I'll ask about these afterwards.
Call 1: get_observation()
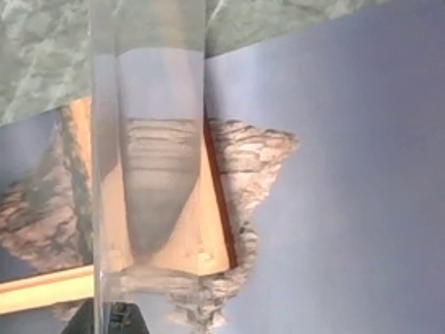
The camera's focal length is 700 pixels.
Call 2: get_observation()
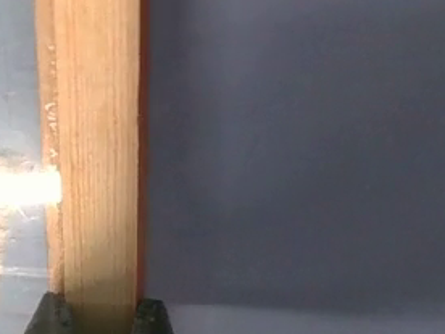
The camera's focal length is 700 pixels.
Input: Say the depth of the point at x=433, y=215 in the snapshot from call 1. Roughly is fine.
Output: 0.41 m
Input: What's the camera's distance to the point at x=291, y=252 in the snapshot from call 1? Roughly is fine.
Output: 0.43 m
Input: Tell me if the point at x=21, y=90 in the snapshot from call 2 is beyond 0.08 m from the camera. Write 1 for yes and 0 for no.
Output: 1
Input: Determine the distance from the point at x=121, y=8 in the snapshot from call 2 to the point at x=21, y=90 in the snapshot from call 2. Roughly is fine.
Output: 0.04 m
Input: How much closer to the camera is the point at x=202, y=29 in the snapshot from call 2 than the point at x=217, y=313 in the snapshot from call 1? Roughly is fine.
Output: 0.30 m
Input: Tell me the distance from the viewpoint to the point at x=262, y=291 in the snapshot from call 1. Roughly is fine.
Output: 0.43 m
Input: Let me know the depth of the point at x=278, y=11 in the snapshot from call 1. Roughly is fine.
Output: 0.45 m
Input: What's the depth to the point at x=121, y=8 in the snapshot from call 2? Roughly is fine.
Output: 0.11 m
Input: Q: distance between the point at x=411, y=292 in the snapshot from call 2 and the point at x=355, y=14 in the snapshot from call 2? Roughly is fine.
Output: 0.06 m
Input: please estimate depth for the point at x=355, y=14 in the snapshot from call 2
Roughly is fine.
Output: 0.14 m
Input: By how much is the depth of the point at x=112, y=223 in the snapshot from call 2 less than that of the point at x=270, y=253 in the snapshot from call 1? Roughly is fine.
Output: 0.31 m
